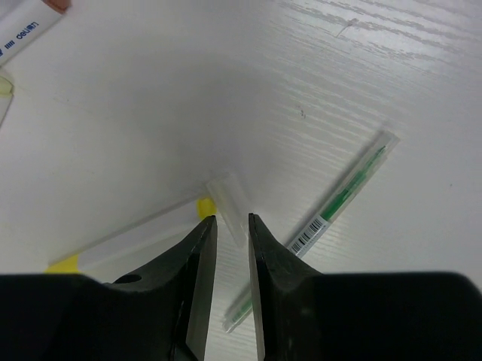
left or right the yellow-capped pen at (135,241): left
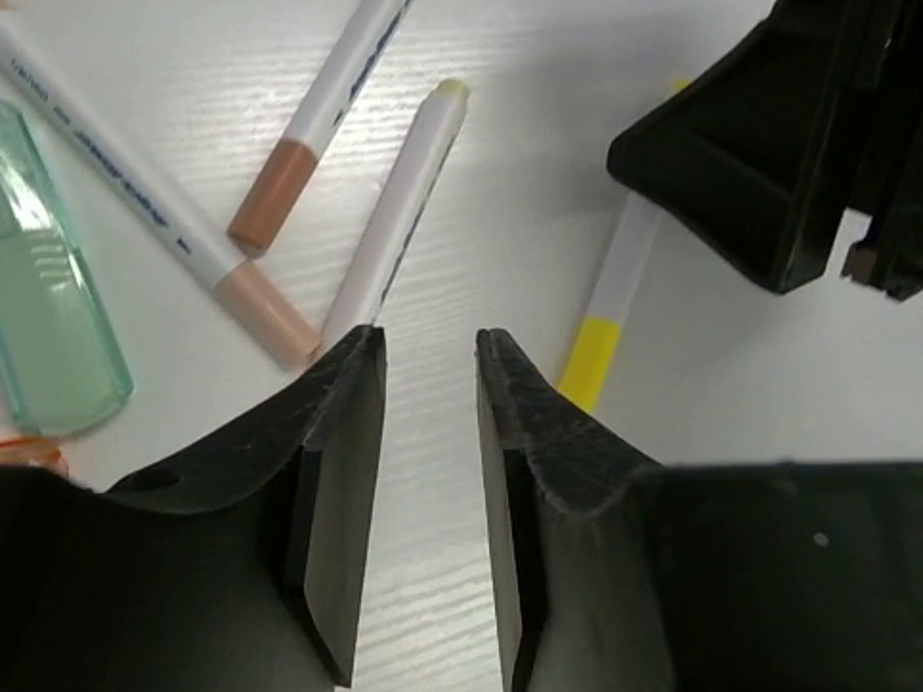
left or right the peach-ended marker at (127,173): left
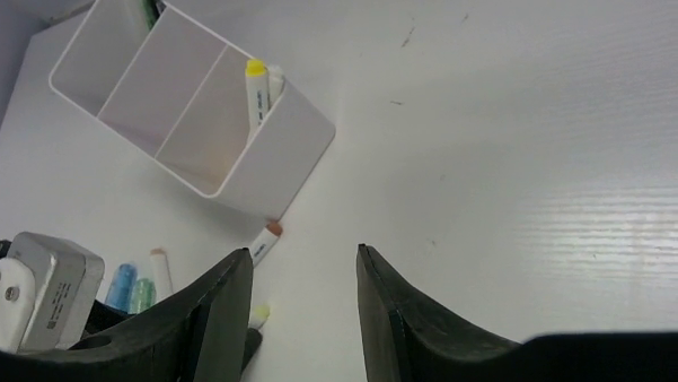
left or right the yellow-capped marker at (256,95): left
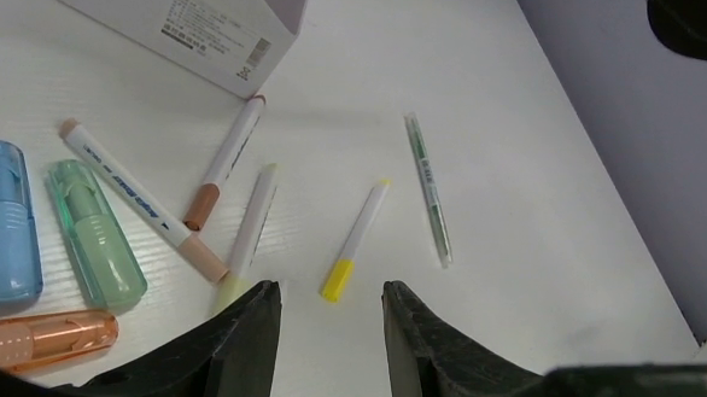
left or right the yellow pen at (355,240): right
